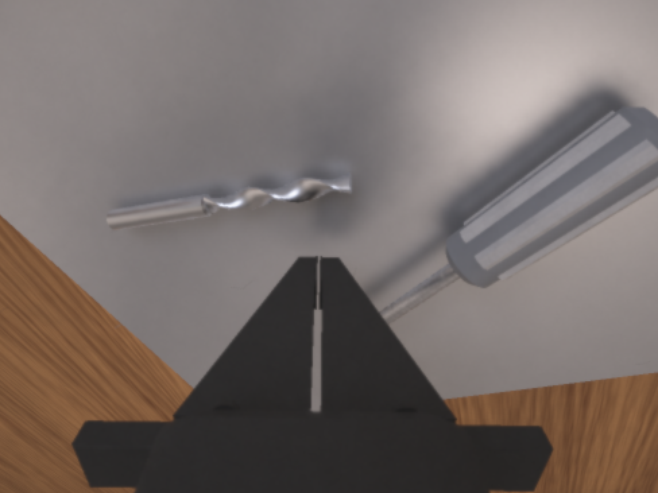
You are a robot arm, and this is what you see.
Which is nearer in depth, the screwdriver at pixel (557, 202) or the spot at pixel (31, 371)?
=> screwdriver at pixel (557, 202)
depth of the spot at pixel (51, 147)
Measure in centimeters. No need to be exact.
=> 15
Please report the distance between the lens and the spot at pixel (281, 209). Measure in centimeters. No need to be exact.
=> 15
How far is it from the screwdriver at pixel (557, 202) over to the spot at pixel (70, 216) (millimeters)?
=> 185
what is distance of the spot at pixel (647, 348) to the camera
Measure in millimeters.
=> 170
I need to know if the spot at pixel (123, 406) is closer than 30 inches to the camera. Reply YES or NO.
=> YES
